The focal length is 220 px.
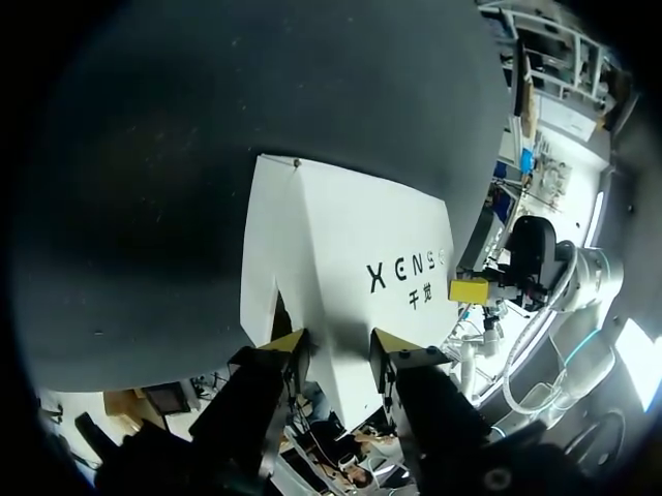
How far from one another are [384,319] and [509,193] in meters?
4.239

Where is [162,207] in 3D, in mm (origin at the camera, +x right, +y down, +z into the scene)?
(-99, -27, 90)

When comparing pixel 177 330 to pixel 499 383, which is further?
pixel 499 383

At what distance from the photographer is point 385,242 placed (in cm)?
13.4

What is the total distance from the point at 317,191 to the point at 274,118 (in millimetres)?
62

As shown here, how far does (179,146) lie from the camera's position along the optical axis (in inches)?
3.20

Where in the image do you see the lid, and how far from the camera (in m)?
[347,262], 0.109 m

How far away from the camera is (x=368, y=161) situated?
0.179 metres

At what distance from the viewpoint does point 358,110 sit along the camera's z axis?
0.473 feet

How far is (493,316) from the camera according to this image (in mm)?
1127

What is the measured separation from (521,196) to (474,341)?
11.199 feet

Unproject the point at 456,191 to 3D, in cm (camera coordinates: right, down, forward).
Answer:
(21.5, -11.8, 35.1)

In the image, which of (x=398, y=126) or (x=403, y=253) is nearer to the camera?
(x=403, y=253)

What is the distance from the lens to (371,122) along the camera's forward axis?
0.158m

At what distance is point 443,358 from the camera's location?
76mm

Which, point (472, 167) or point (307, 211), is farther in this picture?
point (472, 167)

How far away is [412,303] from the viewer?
0.503 ft

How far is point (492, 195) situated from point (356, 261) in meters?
4.246
